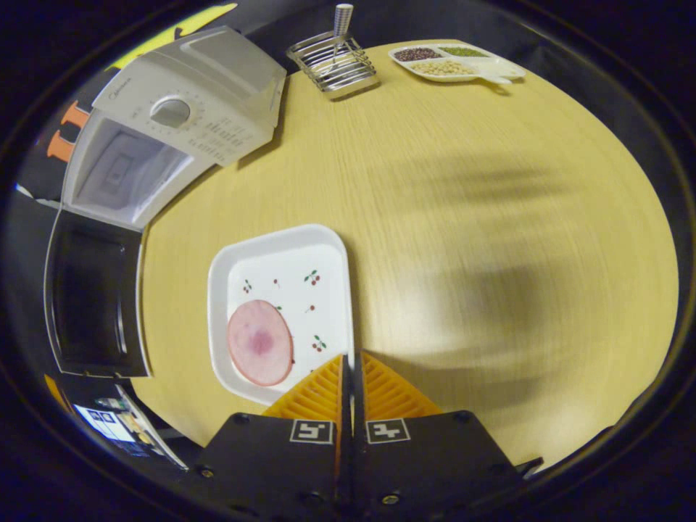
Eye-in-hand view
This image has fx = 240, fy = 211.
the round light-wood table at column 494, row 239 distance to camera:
13.5 cm
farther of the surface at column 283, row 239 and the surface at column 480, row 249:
the surface at column 283, row 239
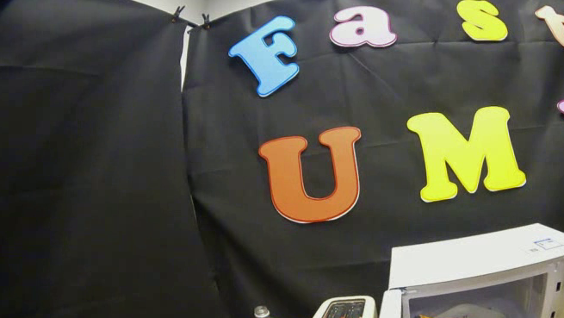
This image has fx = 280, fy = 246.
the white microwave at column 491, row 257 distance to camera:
34.7 cm
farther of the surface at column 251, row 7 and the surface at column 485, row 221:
the surface at column 251, row 7
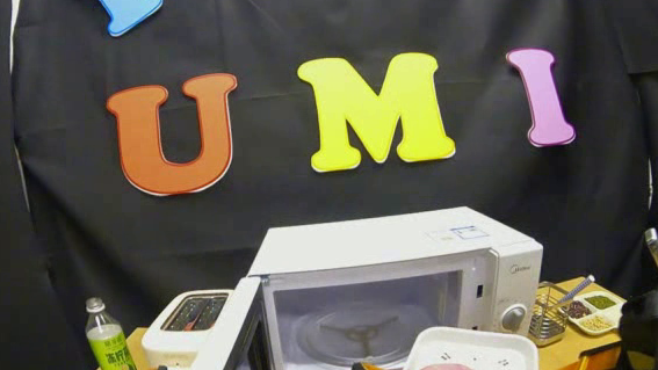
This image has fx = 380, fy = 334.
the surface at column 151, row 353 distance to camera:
39.8 cm
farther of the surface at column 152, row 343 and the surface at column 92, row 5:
the surface at column 92, row 5
